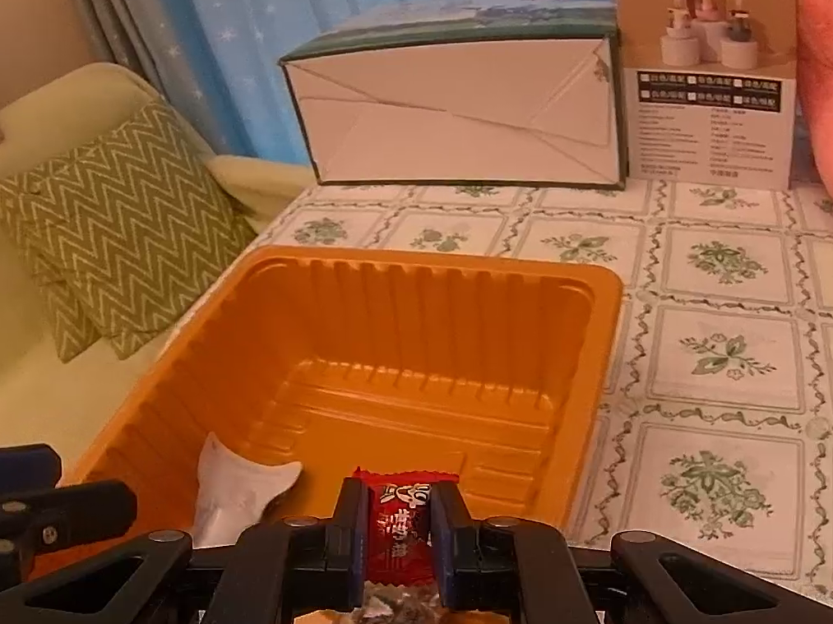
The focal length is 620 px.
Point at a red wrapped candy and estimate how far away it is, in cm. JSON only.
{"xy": [400, 532], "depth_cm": 12.2}
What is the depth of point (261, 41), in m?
1.048
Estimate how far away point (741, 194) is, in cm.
40.6
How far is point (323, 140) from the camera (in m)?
0.515
